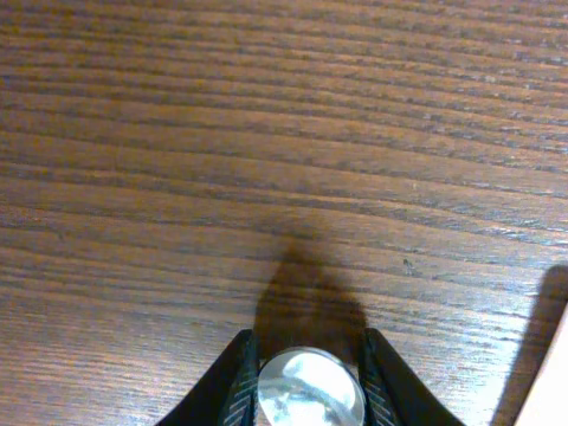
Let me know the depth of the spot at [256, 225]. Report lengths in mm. It's roughly 94 millimetres from the lens.
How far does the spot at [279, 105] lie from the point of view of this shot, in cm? Maybe 8.8 centimetres.
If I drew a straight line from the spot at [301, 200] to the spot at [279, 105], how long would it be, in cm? They're about 2.2 centimetres apart.
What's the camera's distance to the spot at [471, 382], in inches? It's roughly 3.7 inches from the lens.
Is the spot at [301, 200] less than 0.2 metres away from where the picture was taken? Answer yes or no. yes
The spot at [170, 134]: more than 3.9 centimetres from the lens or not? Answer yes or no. yes
